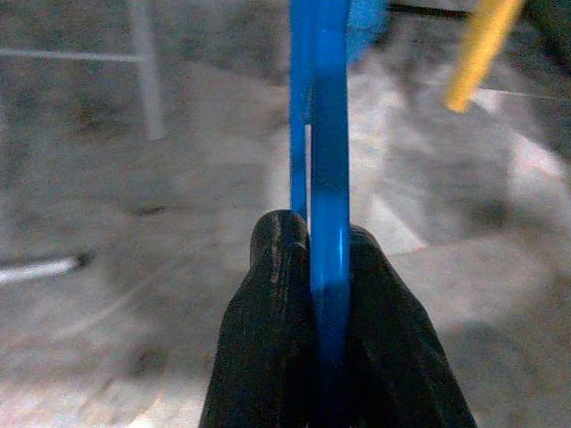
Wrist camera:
how far away is pixel <484, 361> from the camera in this shot
Measure in centimeters. Return JSON.
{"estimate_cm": 66.9}

What's the range from the camera to pixel <50, 386>? Measure in centimeters. Return JSON.
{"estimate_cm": 60.1}

From the camera's point of view, is pixel <511, 248> more than 200 centimetres away? Return JSON.
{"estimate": false}

Tell me how far into the scene pixel <379, 209> sits, measured from the camera. Measure in centimeters. Return JSON.
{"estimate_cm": 81.6}

